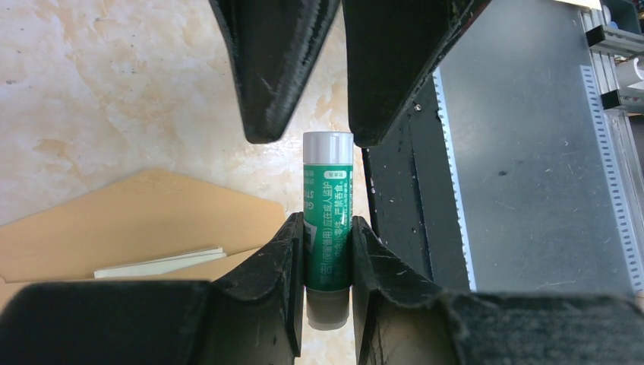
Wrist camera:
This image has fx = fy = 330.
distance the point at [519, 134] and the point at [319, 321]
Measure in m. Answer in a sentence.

They're about 0.473 meters apart.

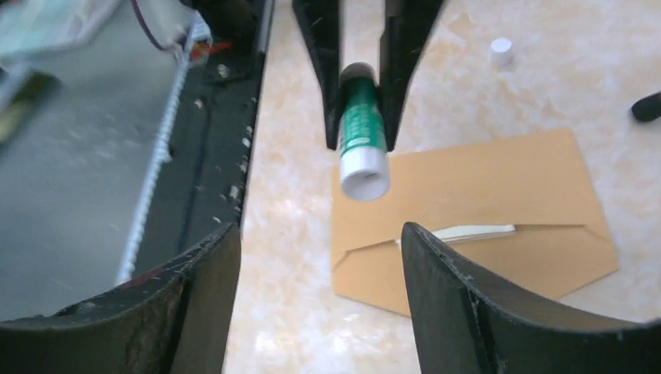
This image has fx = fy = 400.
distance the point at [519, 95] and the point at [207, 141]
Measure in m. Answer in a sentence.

They're about 0.343 meters apart.

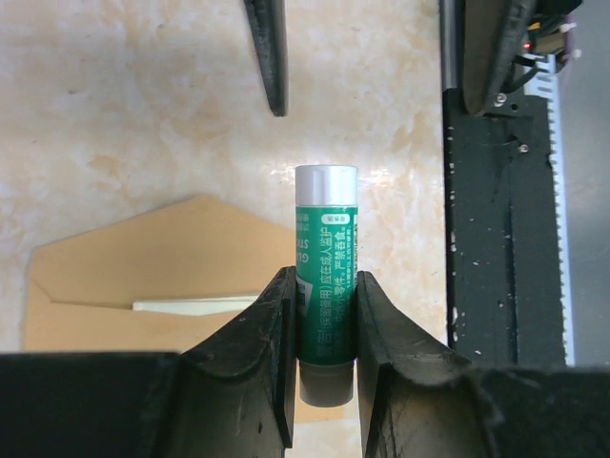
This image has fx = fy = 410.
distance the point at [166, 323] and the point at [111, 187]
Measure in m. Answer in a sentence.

They're about 0.105 meters apart.

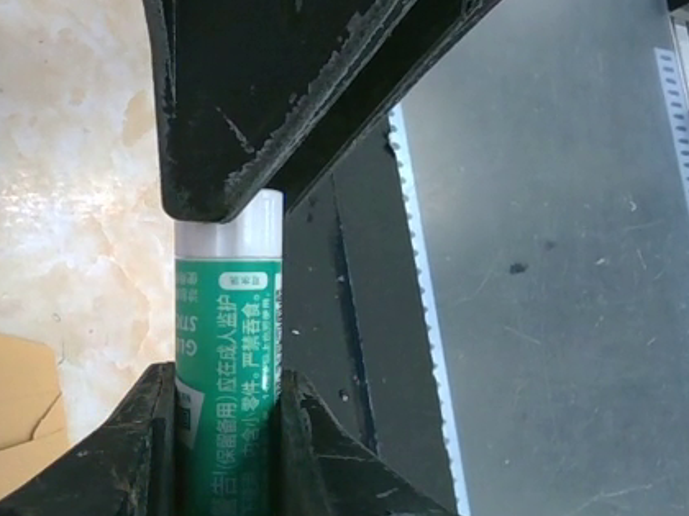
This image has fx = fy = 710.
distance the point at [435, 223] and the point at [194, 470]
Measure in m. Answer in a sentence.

They're about 0.339 meters apart.

